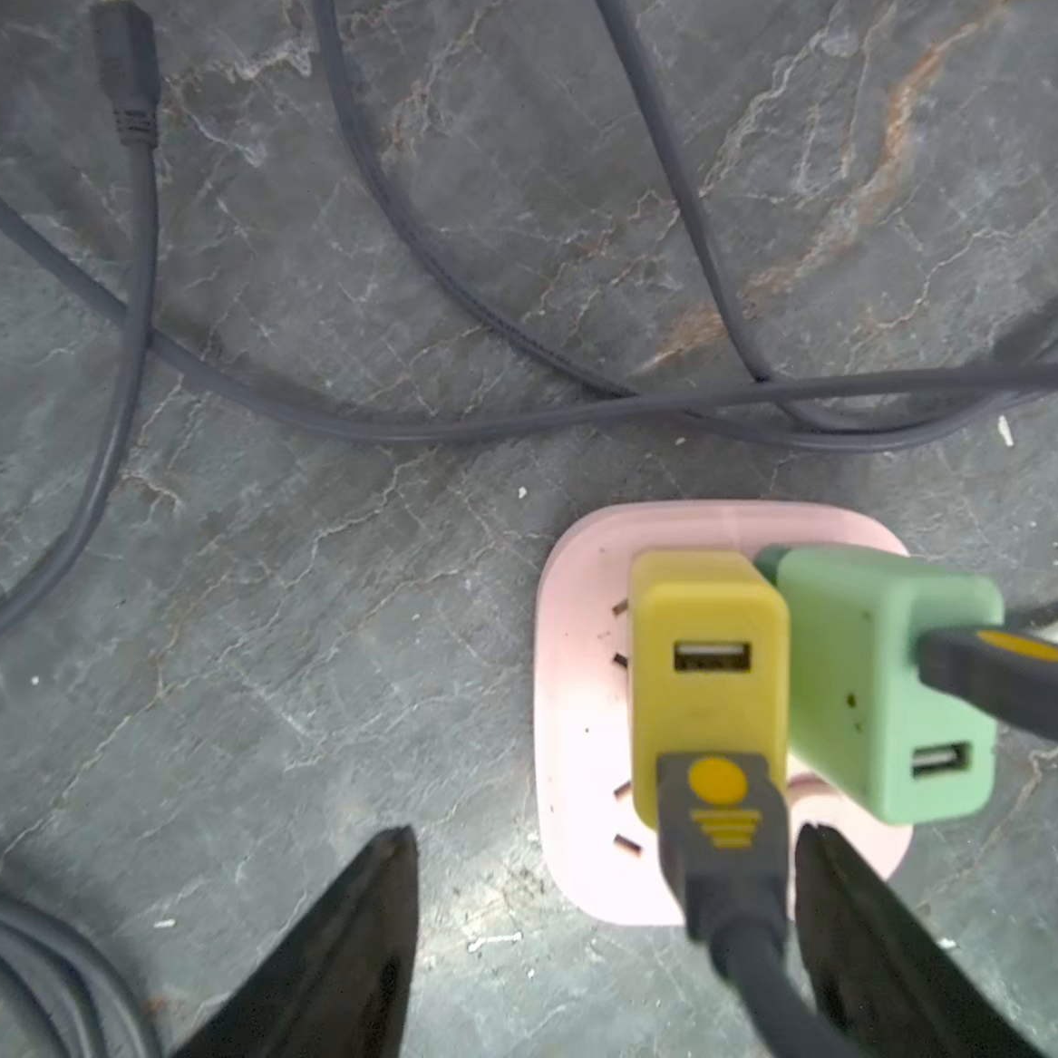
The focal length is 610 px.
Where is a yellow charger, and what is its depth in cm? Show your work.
Location: (708, 610)
Edges: (631, 689), (788, 687)
Span in the image = √((788 − 631)² + (689 − 687)²) = 157 px
Physical span ≈ 2.6 cm
Distance from the camera = focal length × physical span ÷ span in the image = 610 × 2.6 ÷ 157 = 10.1 cm
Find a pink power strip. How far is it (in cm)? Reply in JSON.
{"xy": [599, 844], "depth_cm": 14.8}
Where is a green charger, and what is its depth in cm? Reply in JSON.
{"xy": [889, 738], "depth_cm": 10.2}
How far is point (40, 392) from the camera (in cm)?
15.7
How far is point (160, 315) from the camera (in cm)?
15.9
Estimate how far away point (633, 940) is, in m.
0.182
